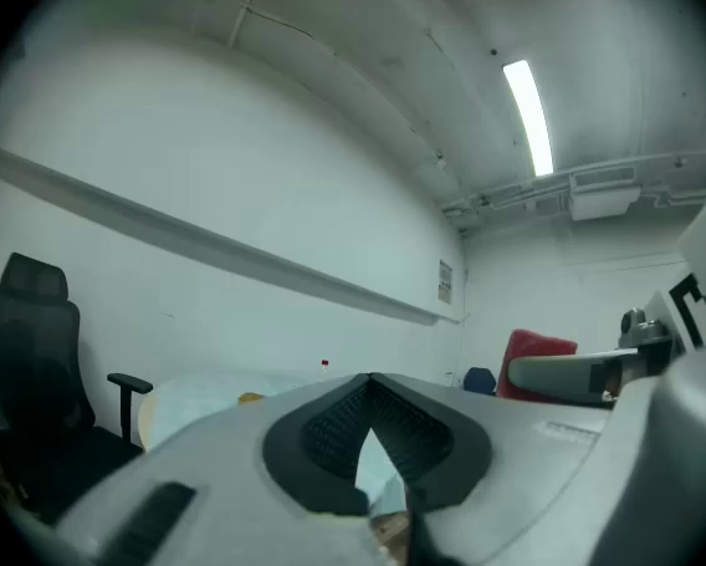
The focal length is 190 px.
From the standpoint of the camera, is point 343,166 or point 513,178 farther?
point 513,178

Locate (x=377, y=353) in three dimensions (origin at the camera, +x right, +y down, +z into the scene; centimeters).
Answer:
(23.3, 69.4, 175.1)

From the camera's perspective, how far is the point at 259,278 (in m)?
1.19

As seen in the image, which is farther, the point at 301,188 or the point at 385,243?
the point at 385,243

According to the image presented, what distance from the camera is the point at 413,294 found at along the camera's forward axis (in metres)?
1.92

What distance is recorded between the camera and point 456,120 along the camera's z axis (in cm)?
138.9

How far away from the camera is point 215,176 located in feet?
2.93

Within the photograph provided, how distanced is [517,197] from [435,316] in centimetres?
204.0

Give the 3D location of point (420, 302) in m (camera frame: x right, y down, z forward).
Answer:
(0.750, 0.221, 1.994)

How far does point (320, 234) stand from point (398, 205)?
1.05 metres

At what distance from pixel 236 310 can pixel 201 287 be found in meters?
0.25

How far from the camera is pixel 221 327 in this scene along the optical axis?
39.71 inches

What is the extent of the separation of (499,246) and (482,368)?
1877 millimetres

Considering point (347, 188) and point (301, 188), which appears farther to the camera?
point (347, 188)

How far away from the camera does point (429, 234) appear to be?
2.26 meters

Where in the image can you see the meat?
(541,345)

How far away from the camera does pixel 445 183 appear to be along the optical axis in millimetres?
2062

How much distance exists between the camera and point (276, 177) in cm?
113.1
